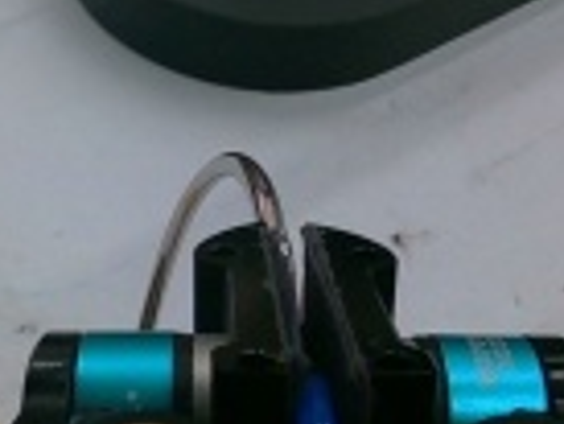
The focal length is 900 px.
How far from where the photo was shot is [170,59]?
0.304 m

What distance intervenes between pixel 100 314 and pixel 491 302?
11.4 cm

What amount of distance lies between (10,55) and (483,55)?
0.169 meters

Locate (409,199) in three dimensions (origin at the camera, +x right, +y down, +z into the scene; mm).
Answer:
(39, -3, 289)

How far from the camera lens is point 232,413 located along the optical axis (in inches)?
3.32

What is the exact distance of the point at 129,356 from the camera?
0.291ft

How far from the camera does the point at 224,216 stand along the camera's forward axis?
10.72 inches

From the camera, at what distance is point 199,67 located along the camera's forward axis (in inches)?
11.86

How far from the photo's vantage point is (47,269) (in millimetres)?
250

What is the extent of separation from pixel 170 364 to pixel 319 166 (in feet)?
0.677

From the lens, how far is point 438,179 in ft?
0.969

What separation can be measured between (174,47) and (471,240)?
11.4cm

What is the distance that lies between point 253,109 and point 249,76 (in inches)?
0.43

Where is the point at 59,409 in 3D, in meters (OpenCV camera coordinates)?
(-0.022, 0.019, 0.085)

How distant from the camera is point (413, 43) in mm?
319

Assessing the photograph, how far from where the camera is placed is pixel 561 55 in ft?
1.128

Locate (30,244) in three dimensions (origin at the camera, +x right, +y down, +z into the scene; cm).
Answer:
(-7.3, 1.0, 25.4)
